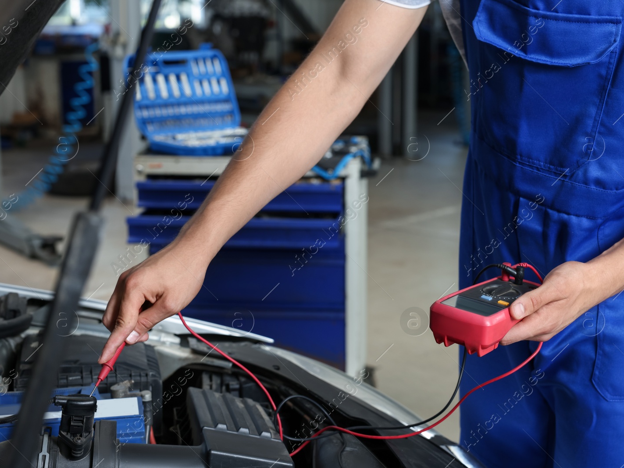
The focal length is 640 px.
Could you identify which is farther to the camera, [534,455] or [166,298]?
[534,455]

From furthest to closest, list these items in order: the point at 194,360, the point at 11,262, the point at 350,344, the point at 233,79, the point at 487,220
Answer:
1. the point at 233,79
2. the point at 11,262
3. the point at 350,344
4. the point at 194,360
5. the point at 487,220

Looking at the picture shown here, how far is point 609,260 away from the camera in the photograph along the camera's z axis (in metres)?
0.79

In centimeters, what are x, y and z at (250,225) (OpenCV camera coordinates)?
(-19, -3, 199)

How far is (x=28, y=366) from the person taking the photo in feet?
3.41

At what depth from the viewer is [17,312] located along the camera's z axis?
1.20 m

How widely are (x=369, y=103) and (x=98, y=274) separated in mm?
5302

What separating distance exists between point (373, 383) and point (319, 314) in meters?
0.47

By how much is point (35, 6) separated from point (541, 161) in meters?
0.68

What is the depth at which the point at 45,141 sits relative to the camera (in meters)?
7.00

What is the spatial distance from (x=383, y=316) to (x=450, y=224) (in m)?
1.65

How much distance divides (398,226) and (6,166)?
12.1 ft

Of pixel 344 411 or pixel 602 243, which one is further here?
pixel 344 411

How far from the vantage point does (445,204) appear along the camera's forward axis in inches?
196

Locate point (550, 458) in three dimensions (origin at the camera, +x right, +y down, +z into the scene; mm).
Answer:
(383, 359, 1012)

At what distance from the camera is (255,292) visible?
2109 millimetres

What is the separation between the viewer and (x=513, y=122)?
0.92 m

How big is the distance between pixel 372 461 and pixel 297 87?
0.57m

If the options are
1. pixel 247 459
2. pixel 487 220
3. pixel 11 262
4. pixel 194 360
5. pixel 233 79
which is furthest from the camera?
pixel 233 79

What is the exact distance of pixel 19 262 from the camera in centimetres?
366

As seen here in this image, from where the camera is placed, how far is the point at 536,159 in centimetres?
91

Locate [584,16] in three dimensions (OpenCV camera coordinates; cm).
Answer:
(37, -29, 84)
